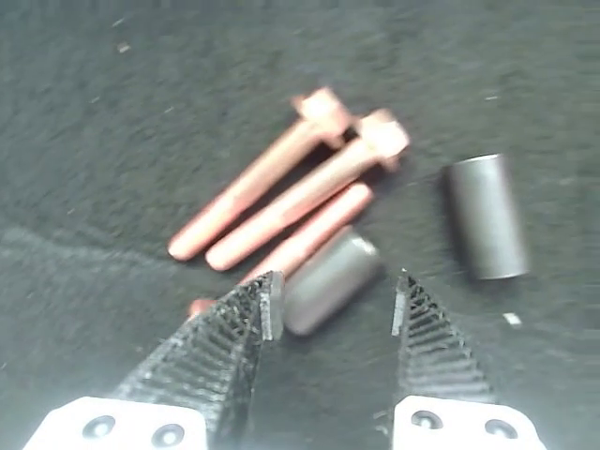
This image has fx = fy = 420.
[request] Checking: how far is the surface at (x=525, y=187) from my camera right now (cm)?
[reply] That's 13.9 centimeters.
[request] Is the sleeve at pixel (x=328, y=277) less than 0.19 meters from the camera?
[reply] Yes
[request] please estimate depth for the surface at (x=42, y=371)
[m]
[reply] I'd estimate 0.188 meters.
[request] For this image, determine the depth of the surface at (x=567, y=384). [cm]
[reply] The surface at (x=567, y=384) sits about 13.8 centimeters away.
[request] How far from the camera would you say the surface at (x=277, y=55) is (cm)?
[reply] Estimated at 15.6 centimeters.
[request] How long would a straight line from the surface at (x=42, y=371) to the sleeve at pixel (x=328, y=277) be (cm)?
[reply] approx 13.8 centimeters
